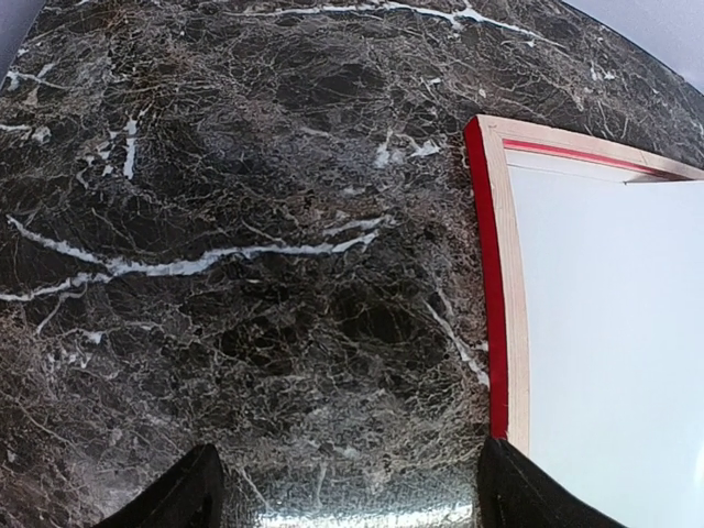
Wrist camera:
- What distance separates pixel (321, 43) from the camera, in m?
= 0.220
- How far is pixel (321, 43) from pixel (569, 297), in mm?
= 238
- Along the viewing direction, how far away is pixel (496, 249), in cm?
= 19.9
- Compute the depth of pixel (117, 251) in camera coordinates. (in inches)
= 7.0
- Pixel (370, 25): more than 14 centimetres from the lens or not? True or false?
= true
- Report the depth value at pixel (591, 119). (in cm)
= 25.8
